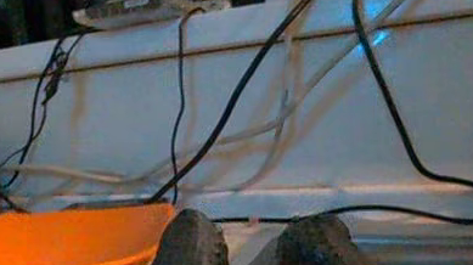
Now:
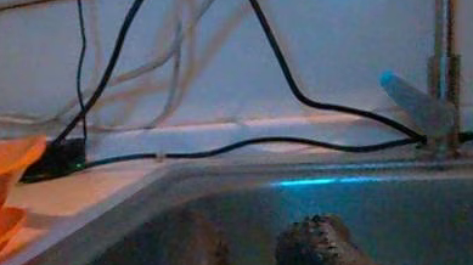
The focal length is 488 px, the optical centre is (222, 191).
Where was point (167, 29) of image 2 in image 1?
[270, 93]
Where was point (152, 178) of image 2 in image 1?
[254, 249]
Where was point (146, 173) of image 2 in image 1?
[243, 240]
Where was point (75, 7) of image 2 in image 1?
[176, 69]
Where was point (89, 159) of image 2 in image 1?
hidden
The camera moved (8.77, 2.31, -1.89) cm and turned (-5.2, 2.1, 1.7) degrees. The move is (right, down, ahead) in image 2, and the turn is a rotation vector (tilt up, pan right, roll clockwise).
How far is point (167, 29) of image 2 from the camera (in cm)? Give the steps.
Same point in image 1: (270, 93)
Lens distortion: small
With the camera's turn undone = (270, 93) rotated by (5.2, -2.1, -1.7) degrees = (249, 45)
Parallax in x = 249 - 167 = 82 px
Pixels from centre = 249 - 222 = 27 px
Depth = (focal length · move right - pixels from centre · move ahead) / parallax = (488 · 8.77 - 27 · (-1.89)) / 82 = (4279.76 - (-51.03)) / 82 = 4330.79 / 82 = 52.8 cm
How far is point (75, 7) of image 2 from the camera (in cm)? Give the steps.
Same point in image 1: (176, 69)
Lens distortion: small
With the camera's turn undone = (176, 69) rotated by (5.2, -2.1, -1.7) degrees = (152, 22)
Parallax in x = 152 - 75 = 77 px
Pixels from centre = 152 - 222 = -70 px
Depth = (focal length · move right - pixels from centre · move ahead) / parallax = (488 · 8.77 - (-70) · (-1.89)) / 77 = (4279.76 - 132.3) / 77 = 4147.46 / 77 = 53.9 cm
